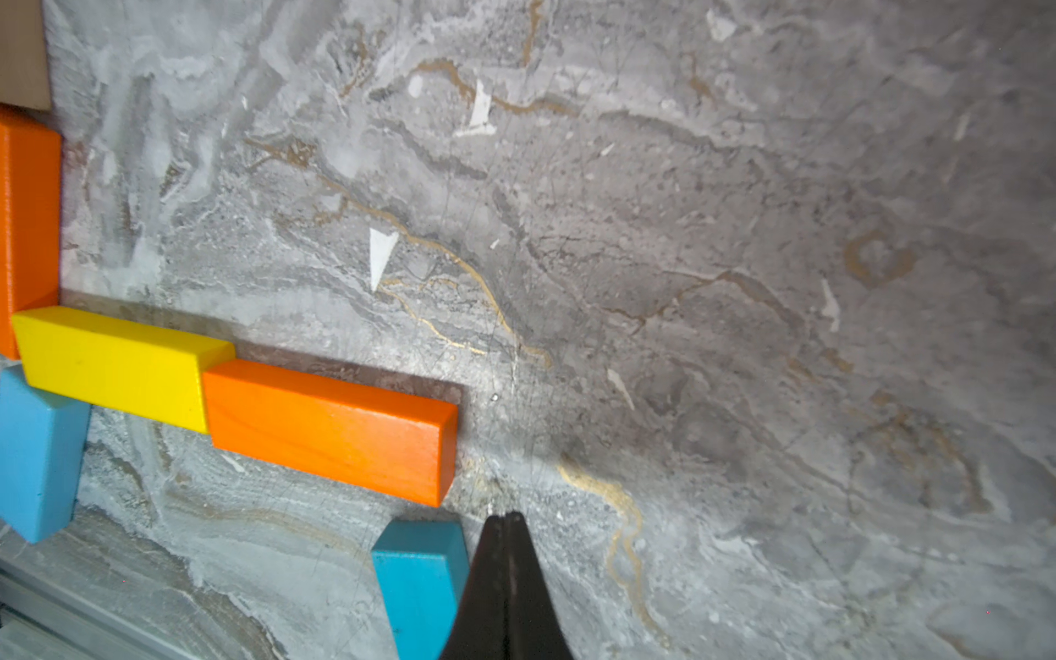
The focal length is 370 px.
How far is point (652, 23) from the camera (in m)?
0.088
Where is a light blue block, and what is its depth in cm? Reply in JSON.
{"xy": [419, 551], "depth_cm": 12.5}
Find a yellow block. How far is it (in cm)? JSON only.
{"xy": [111, 363], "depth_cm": 13.6}
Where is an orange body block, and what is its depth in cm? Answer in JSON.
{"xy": [364, 436], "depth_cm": 11.8}
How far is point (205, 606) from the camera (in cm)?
18.3
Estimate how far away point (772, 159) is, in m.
0.089
